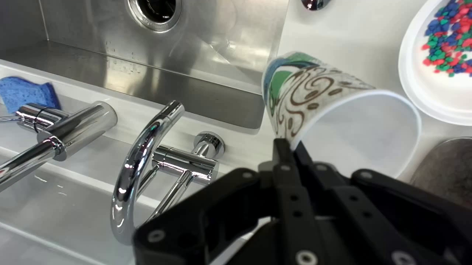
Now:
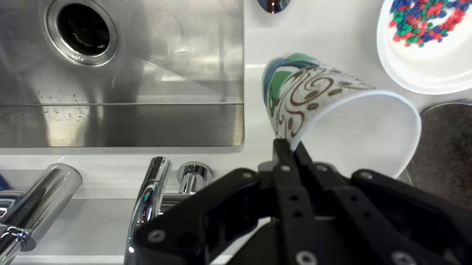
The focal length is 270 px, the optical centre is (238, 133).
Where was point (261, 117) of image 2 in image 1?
hidden
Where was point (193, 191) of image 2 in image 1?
[203, 156]
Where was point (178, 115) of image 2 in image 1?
[213, 92]
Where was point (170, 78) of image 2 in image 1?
[217, 59]
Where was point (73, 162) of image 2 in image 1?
[115, 105]
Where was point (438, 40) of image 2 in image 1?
[470, 74]
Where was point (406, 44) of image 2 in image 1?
[435, 70]
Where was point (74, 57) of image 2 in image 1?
[142, 20]
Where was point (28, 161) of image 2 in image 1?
[81, 93]
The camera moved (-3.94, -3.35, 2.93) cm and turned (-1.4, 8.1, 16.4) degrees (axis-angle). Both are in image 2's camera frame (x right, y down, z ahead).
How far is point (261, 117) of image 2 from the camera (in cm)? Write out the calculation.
Same point in image 1: hidden, so can't triangulate
Estimated depth ≈ 36.8 cm
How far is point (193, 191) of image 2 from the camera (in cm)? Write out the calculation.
Same point in image 1: (203, 156)
Lens distortion: small
With the camera's turn undone = (203, 156) rotated by (1.4, -8.1, -16.4) degrees = (171, 165)
Disparity in y = 165 − 191 = -26 px
Pixels from centre = 165 − 133 = 32 px
Depth = (focal length × move down − pixels from centre × move ahead) / disparity = (270 × (-3.35) − 32 × 2.93) / (-26) = (-904.5 − 93.76) / (-26) = -998.26 / (-26) = 38.4 cm
